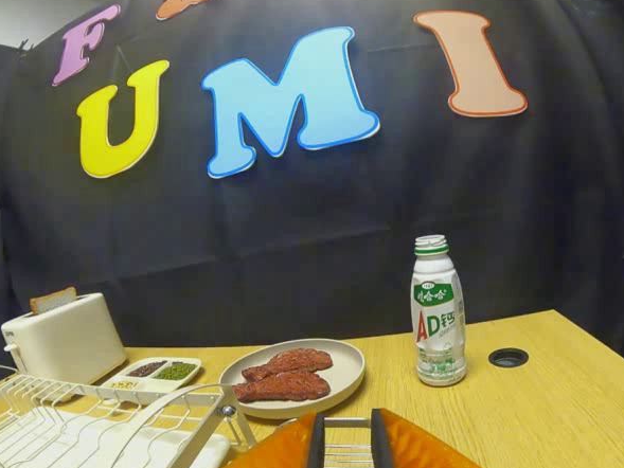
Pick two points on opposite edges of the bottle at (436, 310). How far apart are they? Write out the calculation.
Real span ~ 6.0 cm
Opposite edges: (410, 313), (464, 308)
Span in pixels = sqrt((464 - 410)**2 + (313 - 308)**2) = 54 px
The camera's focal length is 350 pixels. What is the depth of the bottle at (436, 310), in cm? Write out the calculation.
Distance = focal length * real span / span in pixels = 350 * 6.0 / 54 = 38.9 cm
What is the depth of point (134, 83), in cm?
58.6
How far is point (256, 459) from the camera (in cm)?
10.0
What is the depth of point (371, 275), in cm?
58.9
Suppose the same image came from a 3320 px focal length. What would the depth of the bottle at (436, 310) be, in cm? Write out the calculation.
Distance = focal length * real span / span in pixels = 3320 * 6.0 / 54 = 368.9 cm
